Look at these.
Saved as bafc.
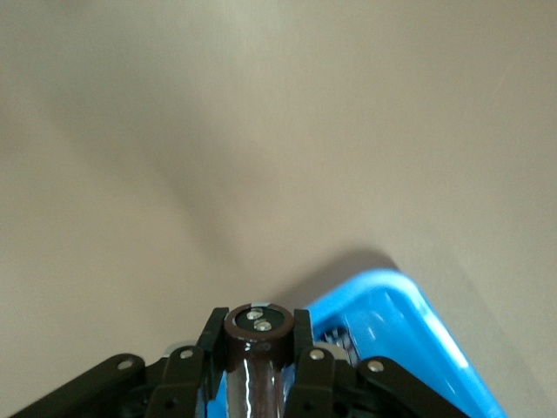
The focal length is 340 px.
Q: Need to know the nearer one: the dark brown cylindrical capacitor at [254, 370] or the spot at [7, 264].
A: dark brown cylindrical capacitor at [254, 370]
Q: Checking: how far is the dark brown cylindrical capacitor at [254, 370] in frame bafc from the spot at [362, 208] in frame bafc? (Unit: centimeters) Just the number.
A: 18.7
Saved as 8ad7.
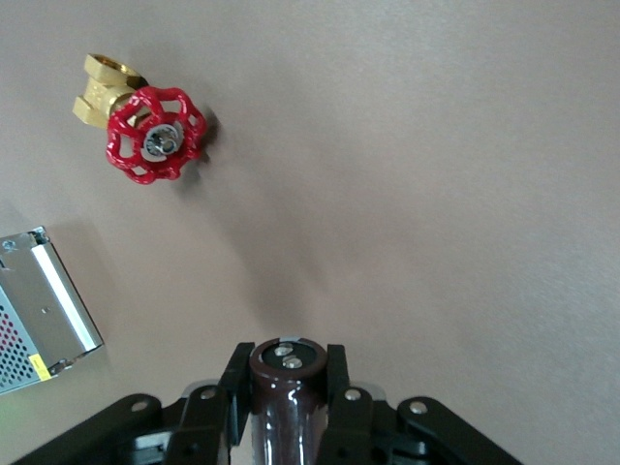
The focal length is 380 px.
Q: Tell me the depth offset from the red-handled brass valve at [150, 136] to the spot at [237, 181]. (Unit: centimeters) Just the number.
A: 3.3
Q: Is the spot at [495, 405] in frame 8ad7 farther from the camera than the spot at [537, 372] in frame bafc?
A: No
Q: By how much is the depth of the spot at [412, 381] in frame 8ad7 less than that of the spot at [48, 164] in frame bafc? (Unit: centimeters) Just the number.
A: 9.0
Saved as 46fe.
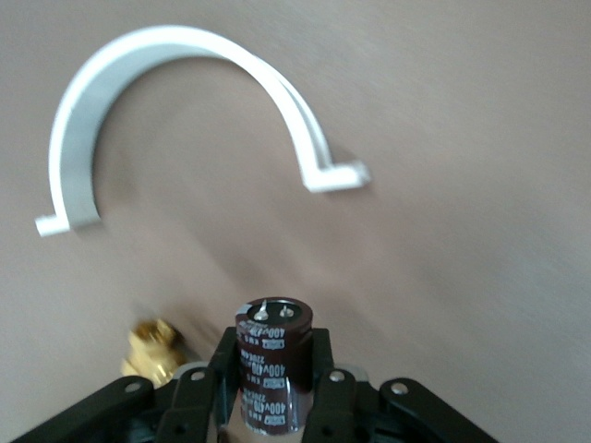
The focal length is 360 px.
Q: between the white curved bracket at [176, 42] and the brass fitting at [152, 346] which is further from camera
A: brass fitting
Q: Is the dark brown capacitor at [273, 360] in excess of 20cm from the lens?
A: No
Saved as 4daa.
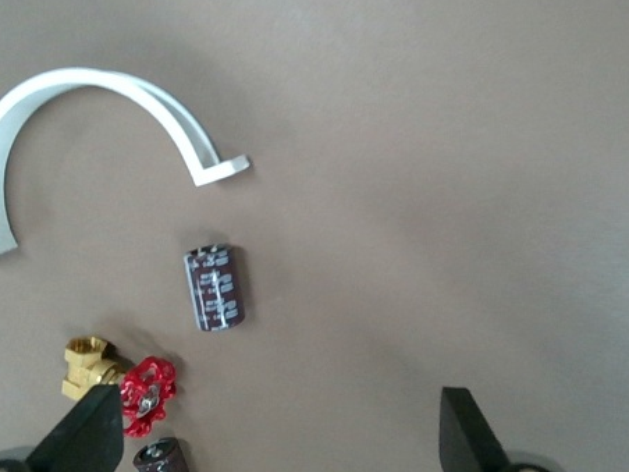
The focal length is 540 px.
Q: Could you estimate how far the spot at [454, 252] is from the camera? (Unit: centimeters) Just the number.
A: 31.5
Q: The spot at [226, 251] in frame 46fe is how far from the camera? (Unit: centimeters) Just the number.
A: 21.6
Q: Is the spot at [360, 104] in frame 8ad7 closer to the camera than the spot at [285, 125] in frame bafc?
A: Yes
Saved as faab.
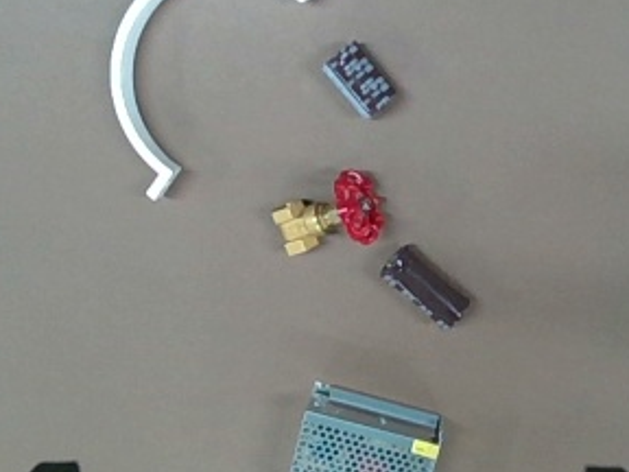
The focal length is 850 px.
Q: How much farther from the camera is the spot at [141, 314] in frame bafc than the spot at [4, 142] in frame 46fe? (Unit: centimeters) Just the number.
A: 7.5
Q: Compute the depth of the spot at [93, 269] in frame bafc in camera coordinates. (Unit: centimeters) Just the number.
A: 31.2
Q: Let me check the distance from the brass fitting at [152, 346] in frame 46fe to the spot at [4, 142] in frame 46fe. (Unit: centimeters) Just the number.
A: 17.2
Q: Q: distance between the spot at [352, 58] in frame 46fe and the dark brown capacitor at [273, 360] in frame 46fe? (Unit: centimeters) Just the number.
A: 14.4
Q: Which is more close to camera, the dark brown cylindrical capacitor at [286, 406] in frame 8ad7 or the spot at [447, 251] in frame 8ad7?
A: dark brown cylindrical capacitor at [286, 406] in frame 8ad7
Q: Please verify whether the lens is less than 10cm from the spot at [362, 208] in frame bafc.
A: No
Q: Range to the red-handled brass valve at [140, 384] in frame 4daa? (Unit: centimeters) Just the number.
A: 32.7
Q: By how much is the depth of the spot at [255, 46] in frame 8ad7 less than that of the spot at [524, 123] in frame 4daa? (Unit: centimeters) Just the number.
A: 10.4
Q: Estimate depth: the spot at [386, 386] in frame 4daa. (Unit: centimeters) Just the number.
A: 34.2
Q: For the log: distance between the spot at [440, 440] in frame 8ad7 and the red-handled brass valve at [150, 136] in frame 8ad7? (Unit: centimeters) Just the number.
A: 16.9
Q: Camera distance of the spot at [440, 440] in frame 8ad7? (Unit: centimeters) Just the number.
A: 9.5
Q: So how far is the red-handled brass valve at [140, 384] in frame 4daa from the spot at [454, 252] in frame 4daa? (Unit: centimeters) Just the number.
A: 20.2
